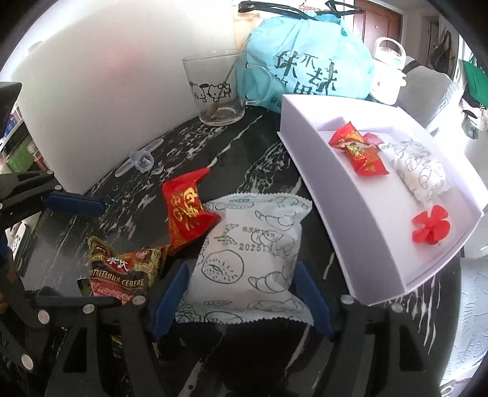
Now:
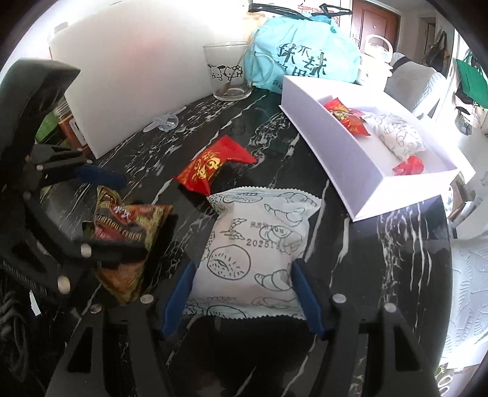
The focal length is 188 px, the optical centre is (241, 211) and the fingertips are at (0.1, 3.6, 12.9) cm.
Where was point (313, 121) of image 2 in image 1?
[315, 160]
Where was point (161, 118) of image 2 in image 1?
[136, 155]
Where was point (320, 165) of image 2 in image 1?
[324, 229]
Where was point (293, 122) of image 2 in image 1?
[294, 160]
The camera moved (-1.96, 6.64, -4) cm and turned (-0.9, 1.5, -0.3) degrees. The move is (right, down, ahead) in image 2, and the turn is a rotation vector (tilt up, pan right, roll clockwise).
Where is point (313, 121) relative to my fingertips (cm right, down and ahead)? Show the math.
In image 1: (315, 160)
Lens distortion: too large to triangulate
Depth ≈ 18.9 cm
Right of the camera ≈ 8.3 cm
Down from the camera ≈ -10.5 cm
Offset = (right, down, depth) − fingertips = (8.3, -10.5, 18.9) − (0.1, 3.6, 12.9) = (8.2, -14.1, 6.0) cm
Is that point where the fingertips would close? no
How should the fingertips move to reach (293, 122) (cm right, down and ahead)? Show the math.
In image 1: (294, 160)
Lens distortion: too large to triangulate
Depth ≈ 24.0 cm
Right of the camera ≈ 7.4 cm
Down from the camera ≈ -12.7 cm
Offset = (right, down, depth) − fingertips = (7.4, -12.7, 24.0) − (0.1, 3.6, 12.9) = (7.3, -16.3, 11.1) cm
Is that point where the fingertips would close? no
